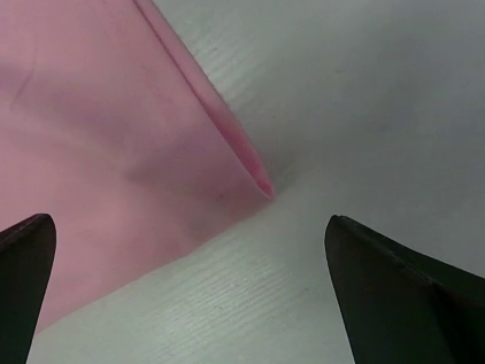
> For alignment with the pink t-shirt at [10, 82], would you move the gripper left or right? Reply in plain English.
With the gripper as reference, the pink t-shirt at [10, 82] sits to the left.
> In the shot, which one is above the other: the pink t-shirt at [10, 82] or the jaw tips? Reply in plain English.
The pink t-shirt at [10, 82] appears above the jaw tips in the shot.
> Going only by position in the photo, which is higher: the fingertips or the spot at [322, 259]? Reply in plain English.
In the photo, the fingertips appear higher than the spot at [322, 259].
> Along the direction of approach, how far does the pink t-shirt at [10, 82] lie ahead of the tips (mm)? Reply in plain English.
Moving straight along its axis, the tool tip reaches the level of the pink t-shirt at [10, 82] after 78 millimetres.
